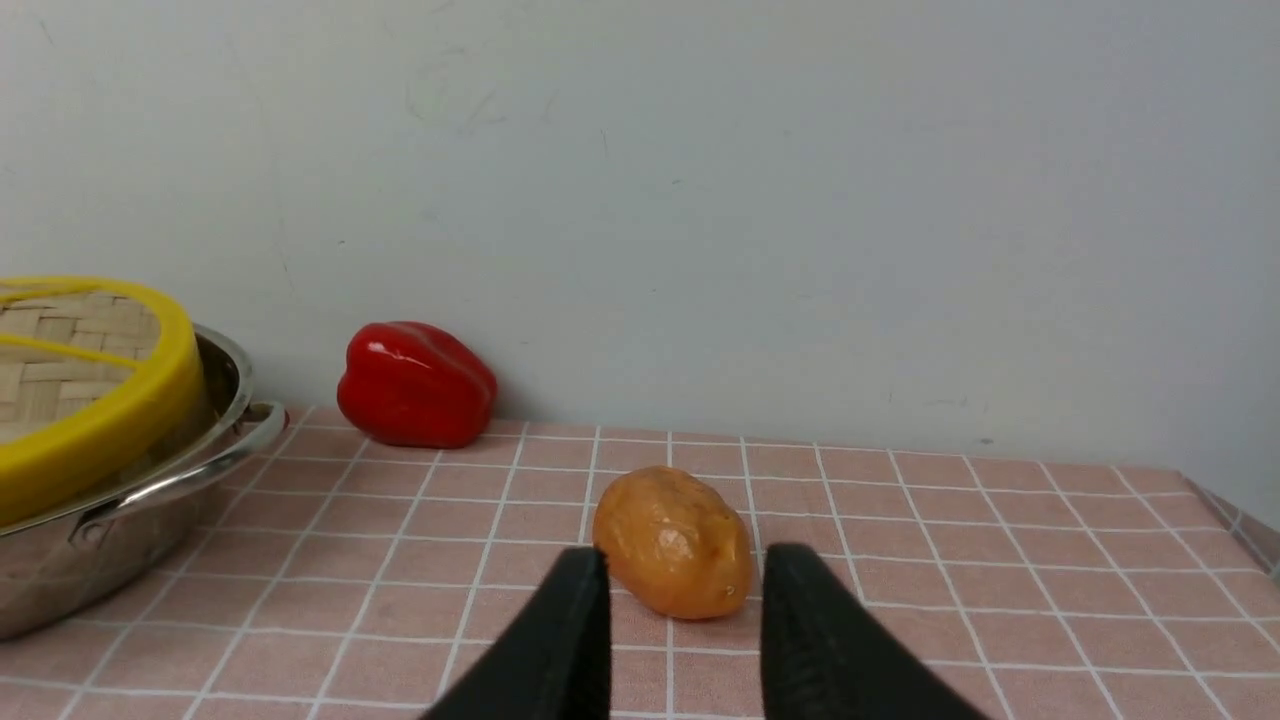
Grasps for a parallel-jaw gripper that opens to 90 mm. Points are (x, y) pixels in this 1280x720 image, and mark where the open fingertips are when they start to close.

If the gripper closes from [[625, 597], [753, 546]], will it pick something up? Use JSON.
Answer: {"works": true}

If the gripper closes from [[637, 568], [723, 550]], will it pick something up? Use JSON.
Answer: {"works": false, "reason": "too_narrow"}

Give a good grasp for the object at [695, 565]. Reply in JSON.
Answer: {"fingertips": [[582, 567], [754, 535]]}

